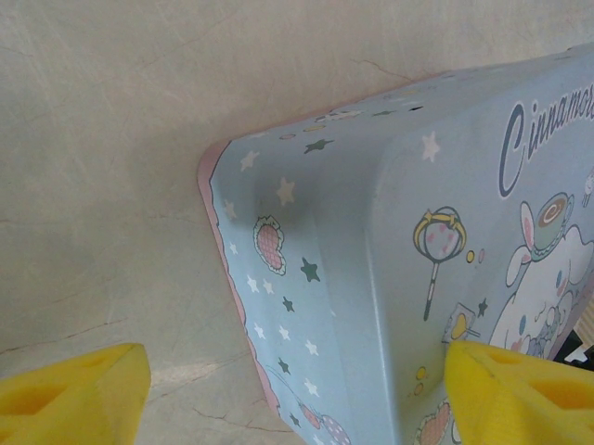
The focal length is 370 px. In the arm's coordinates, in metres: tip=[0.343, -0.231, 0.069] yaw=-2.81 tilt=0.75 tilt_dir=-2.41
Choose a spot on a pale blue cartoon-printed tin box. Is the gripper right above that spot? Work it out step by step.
Pale blue cartoon-printed tin box: at (391, 226)
Going straight down, the gripper lands at: (294, 361)
Offset right in the picture ~ 0.001 m
Offset up in the picture ~ 0.039 m
Picture right, in the arm's axes = (cos(yaw), sin(yaw)) = (cos(-2.81), sin(-2.81)) = (-0.946, -0.326)
Picture up, in the arm's axes = (-sin(yaw), cos(yaw)) = (0.326, -0.946)
Move = offset right * picture right + offset up * picture up = 0.001 * (-0.946, -0.326) + 0.039 * (0.326, -0.946) = (0.012, -0.037) m
Target = tip + move = (0.343, -0.231) + (0.012, -0.037) = (0.355, -0.268) m
Distance to move = sqrt(0.012**2 + (-0.037)**2) = 0.039 m
Lined up (within 0.02 m)? 0.039 >= 0.02, so no
